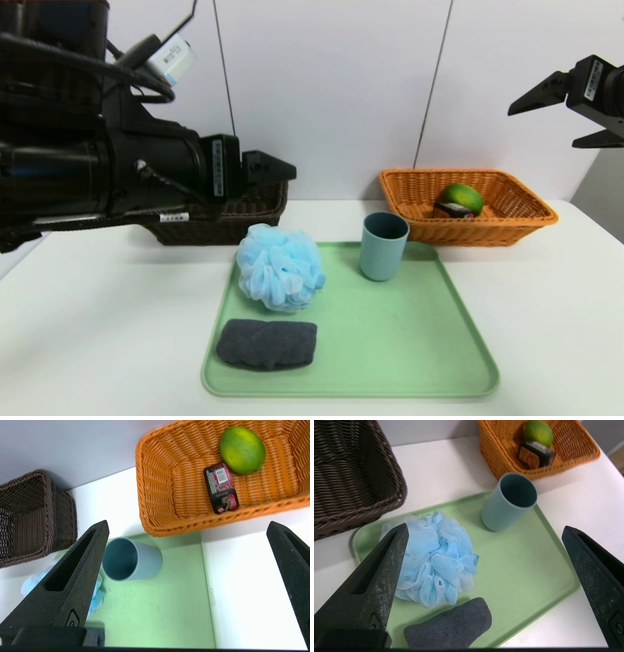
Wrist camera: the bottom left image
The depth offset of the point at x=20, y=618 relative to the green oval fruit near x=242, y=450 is -25.6 centimetres.
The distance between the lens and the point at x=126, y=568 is 39.5 centimetres.
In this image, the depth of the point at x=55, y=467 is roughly 47.5 centimetres.
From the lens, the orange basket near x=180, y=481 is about 42.4 centimetres away.
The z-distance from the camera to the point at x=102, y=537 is 10.9 centimetres.
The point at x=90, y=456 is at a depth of 44.5 centimetres.
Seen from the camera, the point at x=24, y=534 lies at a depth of 61.4 centimetres.
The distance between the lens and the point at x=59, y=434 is 38.1 centimetres.
